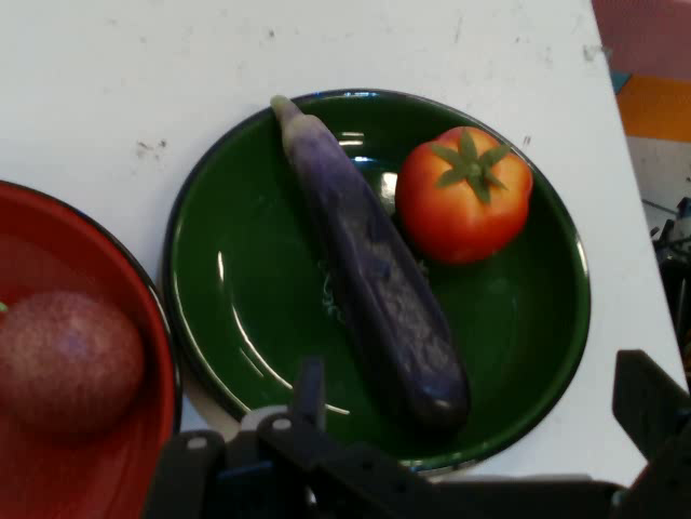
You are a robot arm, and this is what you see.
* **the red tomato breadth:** 7.3 centimetres
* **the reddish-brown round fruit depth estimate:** 27.4 centimetres
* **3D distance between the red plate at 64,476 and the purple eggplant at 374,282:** 17.0 centimetres
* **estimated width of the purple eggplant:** 4.5 centimetres
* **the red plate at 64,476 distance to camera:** 30.2 centimetres
